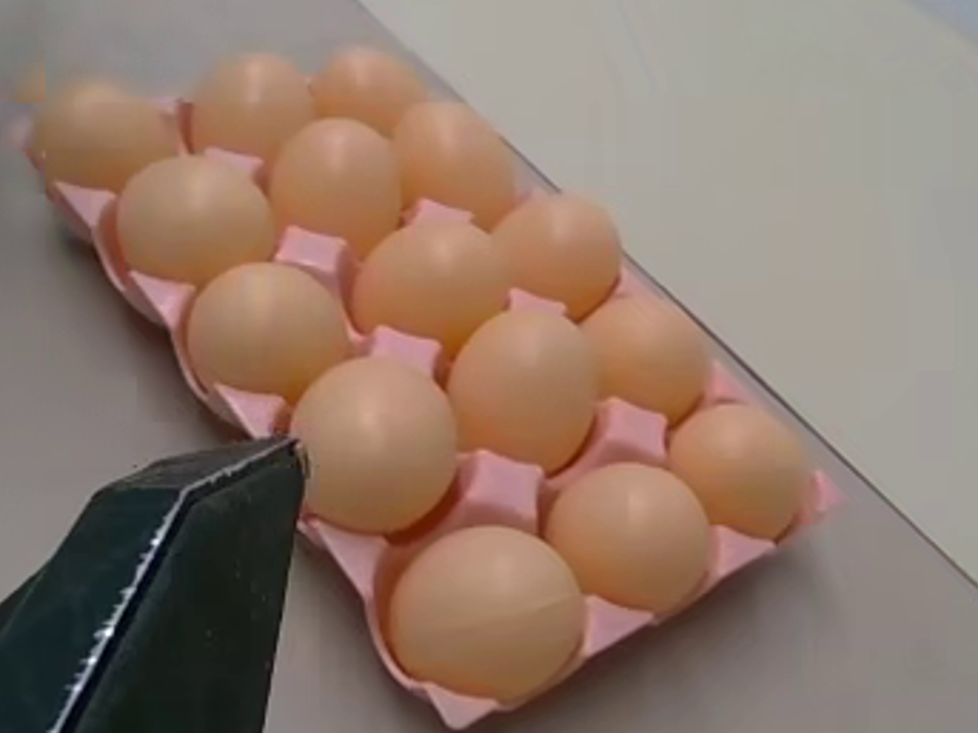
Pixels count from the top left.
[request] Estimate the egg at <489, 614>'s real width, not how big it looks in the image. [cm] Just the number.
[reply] 4.2
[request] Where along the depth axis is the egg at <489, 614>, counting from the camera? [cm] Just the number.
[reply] 23.8
